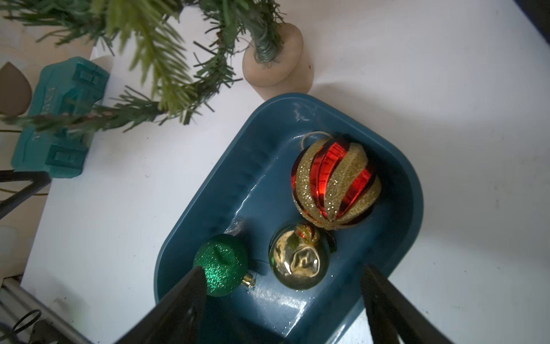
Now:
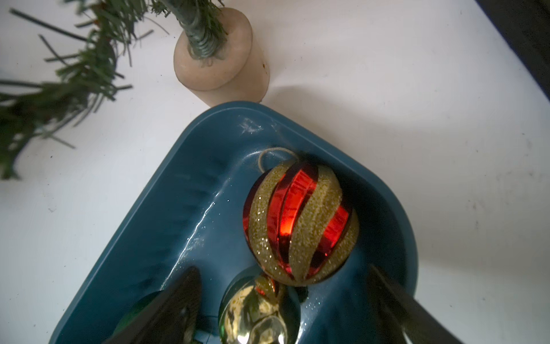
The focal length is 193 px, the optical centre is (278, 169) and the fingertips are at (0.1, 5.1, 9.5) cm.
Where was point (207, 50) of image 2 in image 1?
[269, 56]
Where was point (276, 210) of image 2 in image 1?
[315, 173]
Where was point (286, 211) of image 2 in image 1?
[322, 176]
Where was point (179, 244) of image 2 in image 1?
[237, 204]
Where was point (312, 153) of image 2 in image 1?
[347, 133]
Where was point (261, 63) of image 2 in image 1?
[308, 65]
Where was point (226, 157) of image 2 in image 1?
[276, 139]
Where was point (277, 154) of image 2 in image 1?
[316, 137]
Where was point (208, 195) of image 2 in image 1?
[261, 167]
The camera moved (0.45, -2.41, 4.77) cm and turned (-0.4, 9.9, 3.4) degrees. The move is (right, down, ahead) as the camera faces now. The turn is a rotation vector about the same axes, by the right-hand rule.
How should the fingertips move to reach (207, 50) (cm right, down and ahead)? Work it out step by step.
Same point in image 1: (269, 56)
Lens distortion: small
Without the rotation = (269, 56) rotated by (0.4, -9.9, -3.4) degrees = (228, 53)
Disparity in x = 228 - 207 = 21 px
Pixels from centre = 228 - 278 = -50 px
Depth = (focal length × move right - pixels from centre × move ahead) / disparity = (193 × 0.45 - (-50) × 4.77) / 21 = (86.85 - (-238.5)) / 21 = 325.35 / 21 = 15.5 cm
Right of the camera ≈ -5.7 cm
Down from the camera ≈ -8.9 cm
Offset = (right, down, depth) - fingertips = (-5.7, -8.9, 15.5) - (0.1, 5.1, 9.5) = (-5.8, -14.0, 6.0) cm
If I closed now, would that point be between the fingertips? no
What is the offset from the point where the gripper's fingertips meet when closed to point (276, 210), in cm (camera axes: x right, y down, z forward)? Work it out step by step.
Same point in image 1: (315, 173)
Lens distortion: small
Without the rotation = (315, 173) rotated by (0.4, -9.9, -3.4) degrees = (281, 170)
Disparity in y = 170 - 210 = -40 px
Pixels from centre = 170 - 169 = 1 px
Depth = (focal length × move down - pixels from centre × move ahead) / disparity = (193 × (-2.41) - 1 × 4.77) / (-40) = (-465.13 - 4.77) / (-40) = -469.9 / (-40) = 11.7 cm
Right of the camera = (x - centre x) × depth / focal length = (276 - 278) × 11.7 / 193 = -0.1 cm
Down from the camera = (y - centre y) × depth / focal length = (210 - 169) × 11.7 / 193 = 2.5 cm
Offset = (right, down, depth) - fingertips = (-0.1, 2.5, 11.7) - (0.1, 5.1, 9.5) = (-0.2, -2.6, 2.2) cm
If I closed now, would that point be between the fingertips? no
